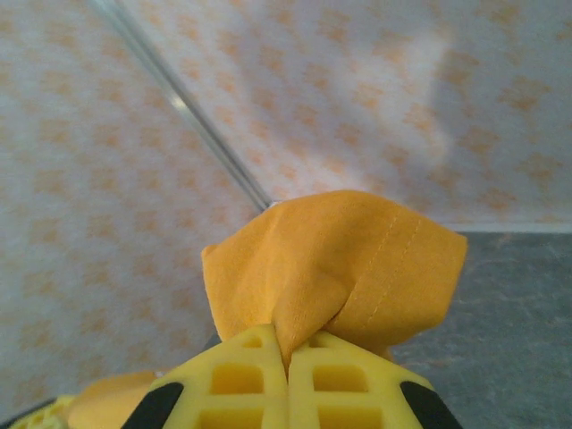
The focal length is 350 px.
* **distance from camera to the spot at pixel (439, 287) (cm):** 9.4
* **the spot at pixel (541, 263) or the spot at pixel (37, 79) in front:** spot at pixel (541, 263)
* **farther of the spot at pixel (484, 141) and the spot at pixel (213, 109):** spot at pixel (213, 109)
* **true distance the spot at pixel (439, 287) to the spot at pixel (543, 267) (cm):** 53.1
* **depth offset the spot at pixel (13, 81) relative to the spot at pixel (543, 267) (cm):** 10.9
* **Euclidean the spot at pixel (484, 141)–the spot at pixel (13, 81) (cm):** 80.3
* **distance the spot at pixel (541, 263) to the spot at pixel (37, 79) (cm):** 90.5
